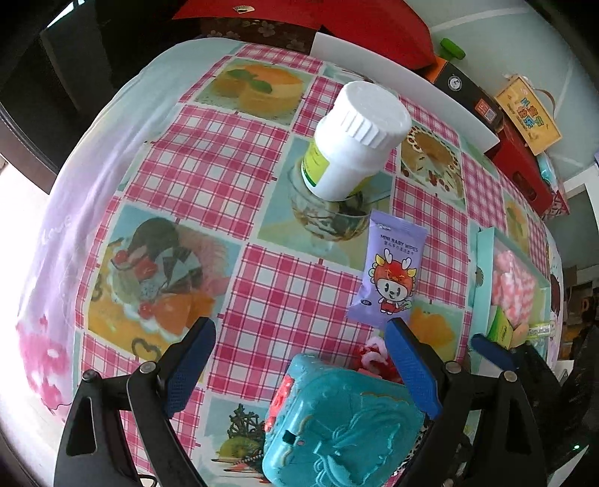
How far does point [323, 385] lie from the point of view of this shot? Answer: around 9.3 cm
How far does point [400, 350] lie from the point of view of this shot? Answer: around 9.0 cm
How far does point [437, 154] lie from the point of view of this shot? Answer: around 25.3 cm
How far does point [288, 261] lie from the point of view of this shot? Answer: around 18.3 cm
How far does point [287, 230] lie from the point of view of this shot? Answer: around 18.9 cm
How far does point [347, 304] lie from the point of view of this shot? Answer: around 18.5 cm
